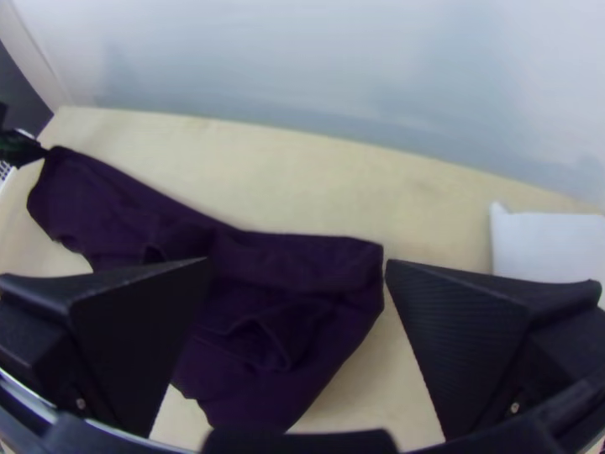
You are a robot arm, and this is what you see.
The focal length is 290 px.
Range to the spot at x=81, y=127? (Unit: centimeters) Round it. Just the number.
45

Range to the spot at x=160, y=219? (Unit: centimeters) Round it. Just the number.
25

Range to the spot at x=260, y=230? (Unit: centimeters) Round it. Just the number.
28

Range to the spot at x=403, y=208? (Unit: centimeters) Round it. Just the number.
27

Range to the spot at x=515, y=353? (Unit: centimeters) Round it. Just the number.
4

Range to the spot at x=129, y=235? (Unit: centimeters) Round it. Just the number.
25

